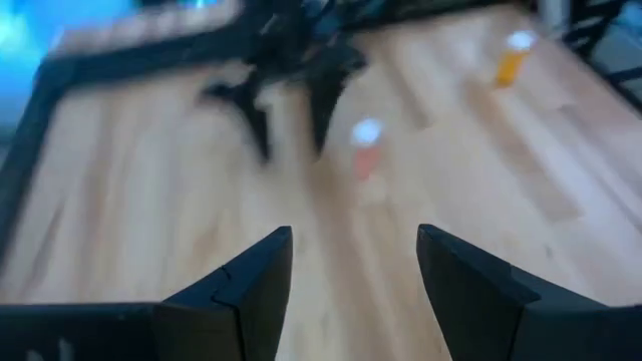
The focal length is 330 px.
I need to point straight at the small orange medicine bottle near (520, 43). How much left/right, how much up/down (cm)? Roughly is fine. The offset is 22 centimetres right and 8 centimetres up.
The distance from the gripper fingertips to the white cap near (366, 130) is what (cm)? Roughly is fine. Distance is 22 centimetres.
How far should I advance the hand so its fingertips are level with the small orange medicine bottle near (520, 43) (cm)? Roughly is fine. It's 31 centimetres.
